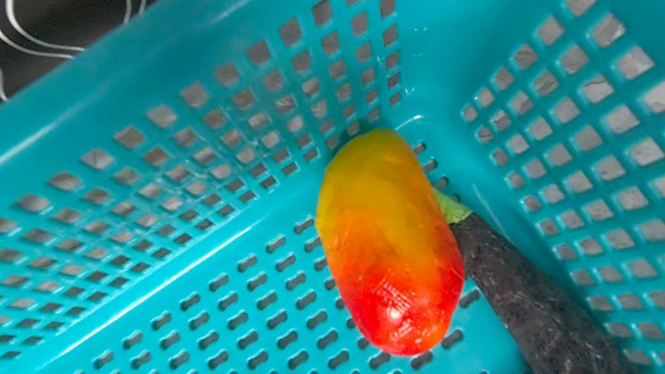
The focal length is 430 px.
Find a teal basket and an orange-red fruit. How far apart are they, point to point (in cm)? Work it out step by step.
Teal basket: pixel (491, 4), depth ~ 14.0 cm
Orange-red fruit: pixel (388, 242), depth ~ 14.7 cm
Gap across the image ~ 8.1 cm
Depth gap = 14.7 - 14.0 = 0.7 cm
Total distance = sqrt(gap across the image**2 + depth gap**2) = sqrt(8.1**2 + 0.7**2) = 8.1 cm
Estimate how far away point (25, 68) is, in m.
0.23
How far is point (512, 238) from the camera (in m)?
0.19
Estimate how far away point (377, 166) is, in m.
0.16
